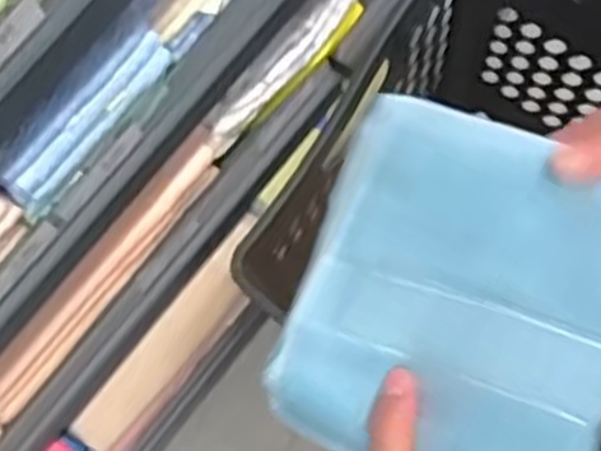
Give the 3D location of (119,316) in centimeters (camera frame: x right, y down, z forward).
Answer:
(-21.6, 10.8, 115.5)

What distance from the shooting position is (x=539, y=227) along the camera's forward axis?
0.483 meters

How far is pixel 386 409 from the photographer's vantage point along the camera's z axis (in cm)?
48.5

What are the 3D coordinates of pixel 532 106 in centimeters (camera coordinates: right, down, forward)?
(28.9, -14.8, 119.5)

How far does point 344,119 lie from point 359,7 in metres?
0.169

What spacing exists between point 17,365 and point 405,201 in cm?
66.1

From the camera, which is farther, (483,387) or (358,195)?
(358,195)

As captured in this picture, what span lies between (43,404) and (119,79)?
0.507 m

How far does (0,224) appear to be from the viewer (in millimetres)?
783

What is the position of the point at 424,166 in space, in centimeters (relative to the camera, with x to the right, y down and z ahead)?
(6.5, -3.1, 50.6)

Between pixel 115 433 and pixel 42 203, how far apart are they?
0.560 metres

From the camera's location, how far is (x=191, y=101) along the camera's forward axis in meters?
0.938

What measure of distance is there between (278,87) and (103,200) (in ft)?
1.061

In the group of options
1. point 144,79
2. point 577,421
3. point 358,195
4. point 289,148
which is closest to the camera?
point 577,421

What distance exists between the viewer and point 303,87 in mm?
1191

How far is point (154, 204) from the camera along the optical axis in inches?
41.85

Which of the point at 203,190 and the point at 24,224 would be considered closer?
the point at 24,224

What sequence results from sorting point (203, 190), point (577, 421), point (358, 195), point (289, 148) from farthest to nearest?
1. point (289, 148)
2. point (203, 190)
3. point (358, 195)
4. point (577, 421)

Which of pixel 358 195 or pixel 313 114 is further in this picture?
pixel 313 114

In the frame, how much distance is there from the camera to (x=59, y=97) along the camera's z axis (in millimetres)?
749

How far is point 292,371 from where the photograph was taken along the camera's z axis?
19.43 inches

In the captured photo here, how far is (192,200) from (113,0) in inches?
15.76

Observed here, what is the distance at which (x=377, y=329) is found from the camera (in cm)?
49.1
